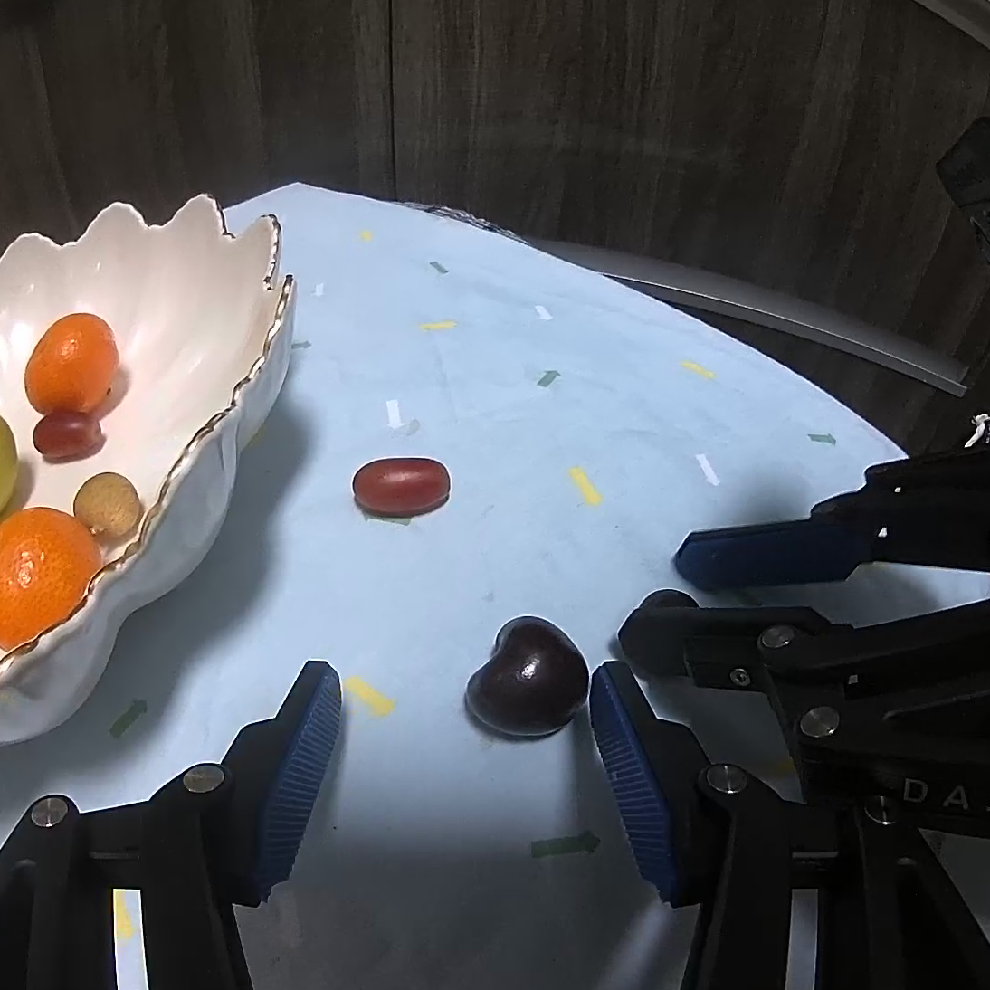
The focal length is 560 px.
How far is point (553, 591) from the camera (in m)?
0.160
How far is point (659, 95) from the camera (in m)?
0.291
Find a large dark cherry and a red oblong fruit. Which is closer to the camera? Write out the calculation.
Large dark cherry: pixel (528, 680), depth: about 12.4 cm
Red oblong fruit: pixel (401, 486), depth: about 17.0 cm
Comparison: 12.4 < 17.0
Closer to the camera: large dark cherry
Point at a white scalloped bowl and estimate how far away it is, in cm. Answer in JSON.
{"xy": [202, 459], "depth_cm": 10.2}
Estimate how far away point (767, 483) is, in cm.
18.5
